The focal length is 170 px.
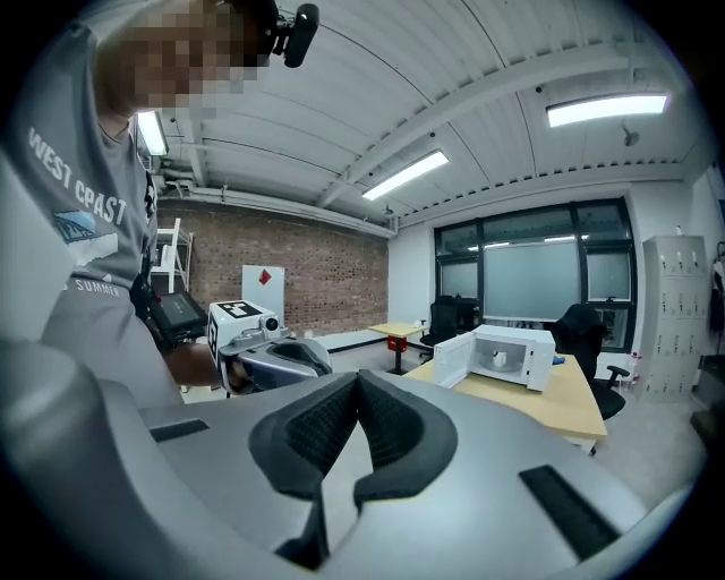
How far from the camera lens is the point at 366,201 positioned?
10.200 feet

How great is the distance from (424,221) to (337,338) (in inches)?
122.08

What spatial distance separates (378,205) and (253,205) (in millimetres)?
2321

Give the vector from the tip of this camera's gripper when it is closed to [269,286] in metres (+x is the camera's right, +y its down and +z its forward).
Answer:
(-1.169, -0.081, 1.964)

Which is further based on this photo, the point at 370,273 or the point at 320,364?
the point at 370,273

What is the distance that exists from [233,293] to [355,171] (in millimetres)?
2502

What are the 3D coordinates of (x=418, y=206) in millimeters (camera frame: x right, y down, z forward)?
(1220, -1693, 3257)

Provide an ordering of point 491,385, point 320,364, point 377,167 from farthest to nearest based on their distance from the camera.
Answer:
point 377,167 → point 491,385 → point 320,364

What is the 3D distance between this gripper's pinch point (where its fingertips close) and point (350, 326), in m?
3.611

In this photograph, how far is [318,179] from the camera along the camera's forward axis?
2404mm

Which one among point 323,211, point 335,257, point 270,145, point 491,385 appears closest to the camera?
point 491,385

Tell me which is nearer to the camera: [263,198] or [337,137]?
[337,137]

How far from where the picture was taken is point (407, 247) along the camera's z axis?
384.8cm

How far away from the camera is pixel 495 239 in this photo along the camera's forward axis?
8.782 feet

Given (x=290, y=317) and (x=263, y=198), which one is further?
(x=290, y=317)

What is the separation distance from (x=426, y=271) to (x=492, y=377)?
289.7 centimetres

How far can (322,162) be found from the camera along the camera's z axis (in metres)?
1.982

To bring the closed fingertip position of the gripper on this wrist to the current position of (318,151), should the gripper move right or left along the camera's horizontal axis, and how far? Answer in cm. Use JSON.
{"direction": "left", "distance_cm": 50.0}

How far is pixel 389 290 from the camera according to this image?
4.276 meters

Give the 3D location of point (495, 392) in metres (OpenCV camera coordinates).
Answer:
(0.671, 0.516, 0.637)

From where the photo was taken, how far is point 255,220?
246.5 centimetres

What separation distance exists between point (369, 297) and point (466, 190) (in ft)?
9.513

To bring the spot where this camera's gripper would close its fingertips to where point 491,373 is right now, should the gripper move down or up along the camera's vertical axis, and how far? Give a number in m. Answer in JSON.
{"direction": "down", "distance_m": 0.432}

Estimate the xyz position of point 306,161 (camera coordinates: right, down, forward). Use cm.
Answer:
(-71.4, -170.1, 193.5)

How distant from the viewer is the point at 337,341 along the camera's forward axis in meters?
3.361

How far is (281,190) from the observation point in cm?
261.0

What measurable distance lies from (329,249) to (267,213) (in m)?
1.303
